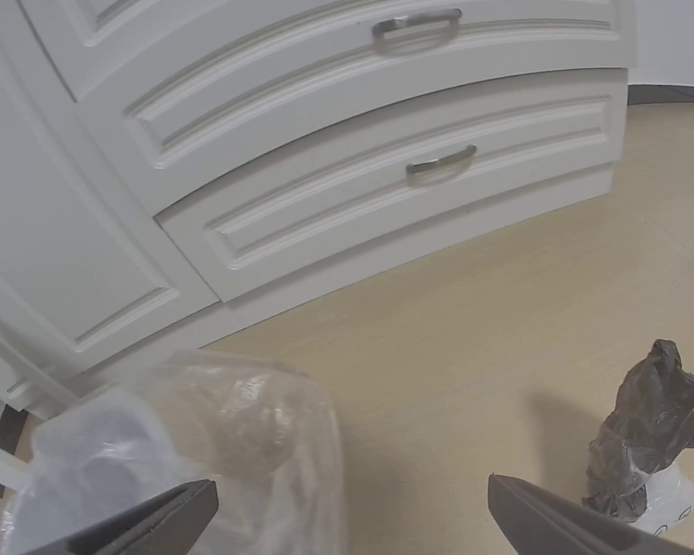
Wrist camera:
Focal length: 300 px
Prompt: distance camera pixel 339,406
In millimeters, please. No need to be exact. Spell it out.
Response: three hundred sixty millimetres

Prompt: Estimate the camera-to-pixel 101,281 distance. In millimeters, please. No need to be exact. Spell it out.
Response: four hundred six millimetres

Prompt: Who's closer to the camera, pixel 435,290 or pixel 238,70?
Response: pixel 238,70

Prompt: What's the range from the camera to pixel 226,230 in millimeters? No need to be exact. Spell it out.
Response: four hundred sixteen millimetres

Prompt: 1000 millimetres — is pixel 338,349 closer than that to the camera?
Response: yes

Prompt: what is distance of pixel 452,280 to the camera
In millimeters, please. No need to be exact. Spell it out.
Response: four hundred sixty-six millimetres

